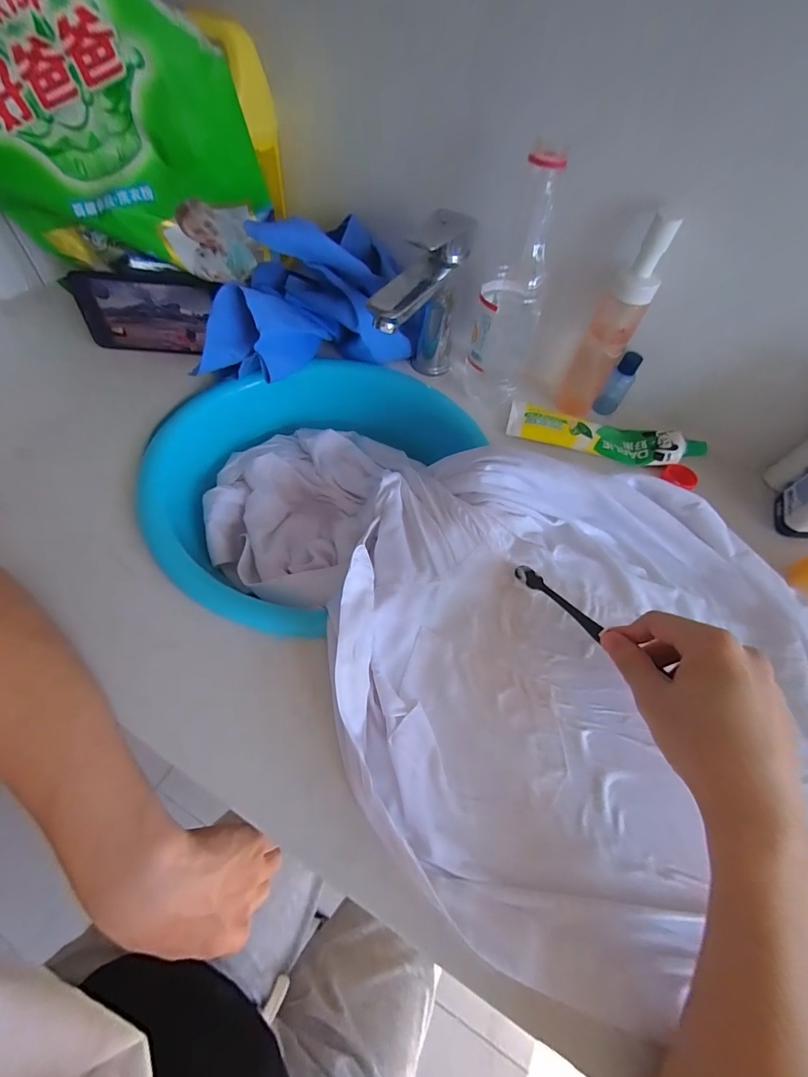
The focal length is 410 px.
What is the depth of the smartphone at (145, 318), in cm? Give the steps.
Edge pixels: (60, 284), (212, 294)
True span across the line of sight ≈ 17.1 cm
Span in pixels = √((212 - 60)² + (294 - 284)²) = 152 px
Depth = focal length × true span / span in pixels = 410 × 17.1 / 152 = 46.1 cm
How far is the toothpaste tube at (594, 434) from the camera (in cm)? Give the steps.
Edge pixels: (508, 417), (704, 455)
True span across the line of sight ≈ 22.0 cm
Span in pixels = √((704 - 508)² + (455 - 417)²) = 200 px
Depth = focal length × true span / span in pixels = 410 × 22.0 / 200 = 45.1 cm
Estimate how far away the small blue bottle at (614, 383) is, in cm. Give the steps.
Edge pixels: (637, 352), (600, 416)
True span across the line of sight ≈ 8.4 cm
Span in pixels = √((637 - 600)² + (416 - 352)²) = 74 px
Depth = focal length × true span / span in pixels = 410 × 8.4 / 74 = 46.5 cm
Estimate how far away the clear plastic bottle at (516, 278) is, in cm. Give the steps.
Edge pixels: (538, 149), (490, 402)
True span across the line of sight ≈ 26.4 cm
Span in pixels = √((538 - 490)² + (402 - 149)²) = 258 px
Depth = focal length × true span / span in pixels = 410 × 26.4 / 258 = 42.0 cm
